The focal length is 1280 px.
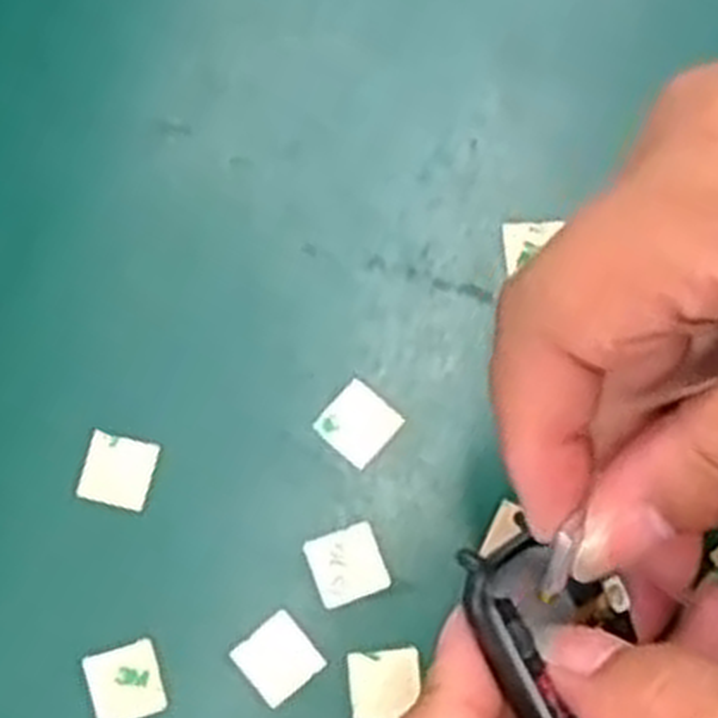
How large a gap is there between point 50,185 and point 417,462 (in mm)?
109

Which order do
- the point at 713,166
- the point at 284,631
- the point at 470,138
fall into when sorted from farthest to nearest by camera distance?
the point at 470,138
the point at 284,631
the point at 713,166

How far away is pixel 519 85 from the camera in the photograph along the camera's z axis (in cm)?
31.7

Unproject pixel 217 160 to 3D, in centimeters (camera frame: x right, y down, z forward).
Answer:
(-3.4, -4.7, 31.0)

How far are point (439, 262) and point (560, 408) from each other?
3.62 inches

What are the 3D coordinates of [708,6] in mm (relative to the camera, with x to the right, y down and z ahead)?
(87, -88, 325)

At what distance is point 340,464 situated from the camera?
28.9cm

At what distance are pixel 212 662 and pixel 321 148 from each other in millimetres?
124

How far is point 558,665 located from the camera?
234 millimetres

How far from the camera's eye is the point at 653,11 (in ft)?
1.06

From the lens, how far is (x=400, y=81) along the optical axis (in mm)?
318

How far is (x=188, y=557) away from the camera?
0.28 meters

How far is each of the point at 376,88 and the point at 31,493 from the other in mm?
127

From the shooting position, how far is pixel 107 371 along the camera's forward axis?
0.965 feet

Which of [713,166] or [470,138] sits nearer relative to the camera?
[713,166]

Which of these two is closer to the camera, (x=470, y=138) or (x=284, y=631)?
(x=284, y=631)

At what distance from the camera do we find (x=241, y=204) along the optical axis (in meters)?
0.31

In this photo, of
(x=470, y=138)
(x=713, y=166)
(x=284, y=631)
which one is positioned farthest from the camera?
(x=470, y=138)

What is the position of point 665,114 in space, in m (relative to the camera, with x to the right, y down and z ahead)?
(0.050, -0.040, 0.212)

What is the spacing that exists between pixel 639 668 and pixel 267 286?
128 millimetres

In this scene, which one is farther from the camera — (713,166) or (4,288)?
(4,288)

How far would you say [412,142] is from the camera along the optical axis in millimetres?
312

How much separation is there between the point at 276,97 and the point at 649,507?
0.480 ft
